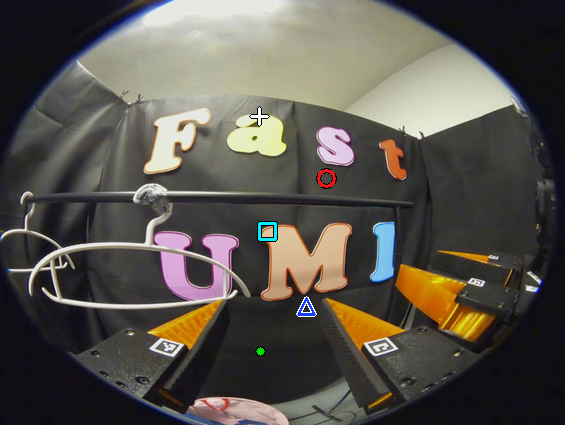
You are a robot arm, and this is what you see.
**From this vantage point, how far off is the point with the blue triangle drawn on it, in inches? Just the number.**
19.8

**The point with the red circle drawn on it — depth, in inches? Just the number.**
22.5

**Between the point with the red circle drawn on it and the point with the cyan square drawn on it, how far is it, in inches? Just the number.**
10.3

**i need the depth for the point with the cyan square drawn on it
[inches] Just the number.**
19.3

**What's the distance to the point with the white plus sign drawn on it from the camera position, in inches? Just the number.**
21.3

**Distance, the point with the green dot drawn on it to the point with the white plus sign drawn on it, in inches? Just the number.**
33.5

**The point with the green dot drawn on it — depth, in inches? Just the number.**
17.1

